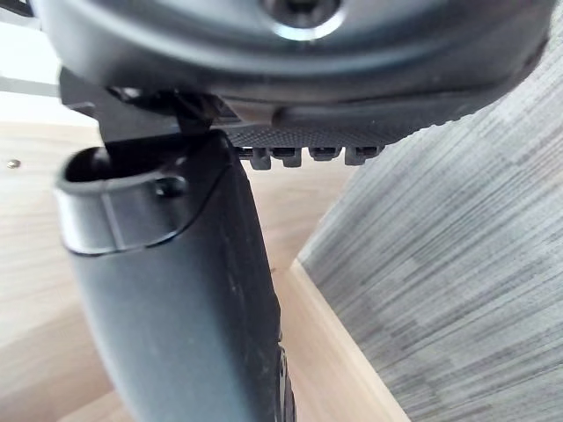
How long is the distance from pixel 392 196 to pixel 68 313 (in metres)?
0.684

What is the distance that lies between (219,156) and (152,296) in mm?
33

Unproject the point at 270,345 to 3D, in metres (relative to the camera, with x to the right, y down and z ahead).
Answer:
(-0.004, 0.034, 0.072)

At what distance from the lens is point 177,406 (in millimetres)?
59

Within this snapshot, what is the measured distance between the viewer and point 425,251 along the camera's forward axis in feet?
2.153

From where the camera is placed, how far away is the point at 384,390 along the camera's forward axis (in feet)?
2.511

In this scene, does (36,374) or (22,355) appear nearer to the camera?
(22,355)

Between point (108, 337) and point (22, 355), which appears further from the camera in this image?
point (22, 355)

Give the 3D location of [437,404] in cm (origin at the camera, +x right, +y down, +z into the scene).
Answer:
(38.7, 48.0, 68.3)

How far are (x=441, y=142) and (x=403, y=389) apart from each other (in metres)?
0.659

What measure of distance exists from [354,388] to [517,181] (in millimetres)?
668

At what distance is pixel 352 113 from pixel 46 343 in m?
0.524

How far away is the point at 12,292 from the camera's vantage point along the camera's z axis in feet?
0.959

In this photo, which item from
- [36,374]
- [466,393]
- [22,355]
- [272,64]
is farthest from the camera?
[466,393]

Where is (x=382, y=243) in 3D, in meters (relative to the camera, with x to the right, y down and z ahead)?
(0.260, 0.073, 0.725)

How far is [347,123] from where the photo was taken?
72 millimetres

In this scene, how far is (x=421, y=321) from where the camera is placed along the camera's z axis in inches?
26.91

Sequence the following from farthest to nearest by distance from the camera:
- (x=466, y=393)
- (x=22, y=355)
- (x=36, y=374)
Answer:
(x=466, y=393) > (x=36, y=374) > (x=22, y=355)

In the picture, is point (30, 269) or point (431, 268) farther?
point (431, 268)

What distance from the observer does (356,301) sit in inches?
31.74

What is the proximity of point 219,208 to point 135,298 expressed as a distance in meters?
0.024

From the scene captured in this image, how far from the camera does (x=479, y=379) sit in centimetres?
61.1

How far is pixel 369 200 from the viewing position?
0.733 meters
